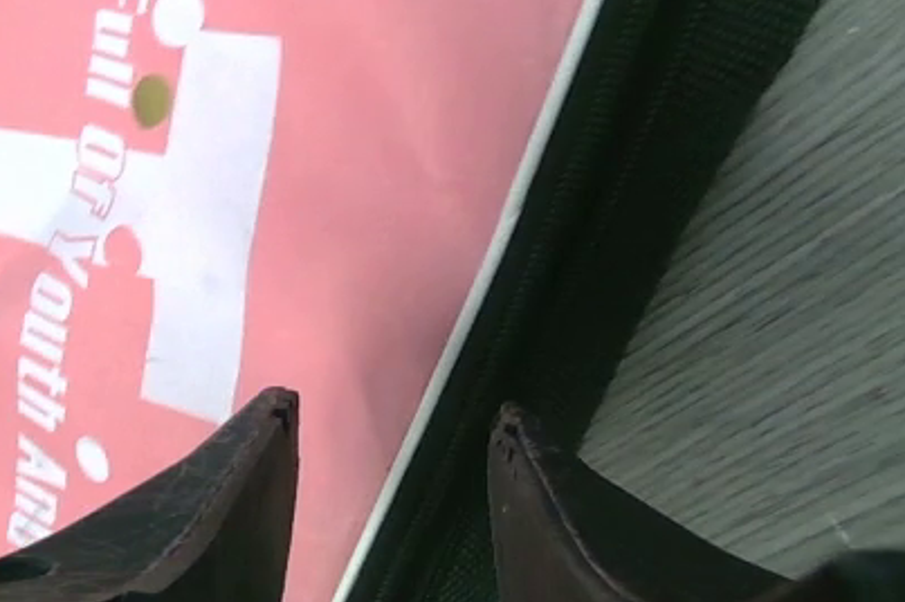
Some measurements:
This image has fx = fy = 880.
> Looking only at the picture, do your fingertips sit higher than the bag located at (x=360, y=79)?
no
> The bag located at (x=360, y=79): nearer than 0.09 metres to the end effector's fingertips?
yes
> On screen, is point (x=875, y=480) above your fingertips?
no
